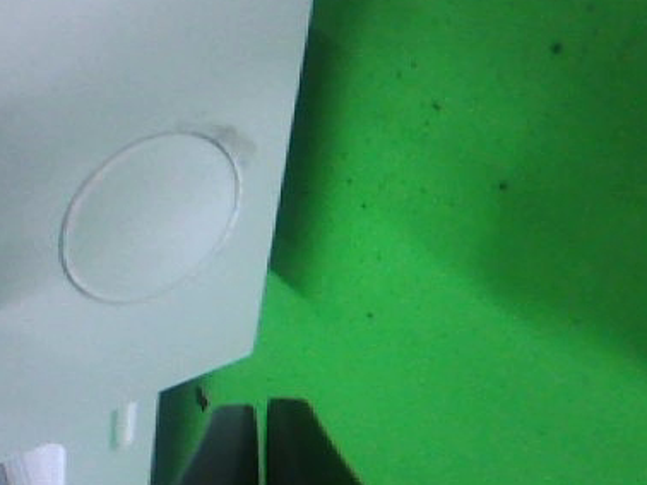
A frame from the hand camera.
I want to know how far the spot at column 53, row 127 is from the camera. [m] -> 0.122 meters.
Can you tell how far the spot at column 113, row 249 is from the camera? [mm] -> It's roughly 143 millimeters from the lens.
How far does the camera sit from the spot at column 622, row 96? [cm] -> Approximately 12.4 centimeters.
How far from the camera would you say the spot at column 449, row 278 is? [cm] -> The depth is 15.9 centimeters.
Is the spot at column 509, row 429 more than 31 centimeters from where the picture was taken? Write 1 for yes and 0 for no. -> 0
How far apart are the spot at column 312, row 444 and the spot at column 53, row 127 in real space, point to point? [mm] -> About 59 millimeters apart.
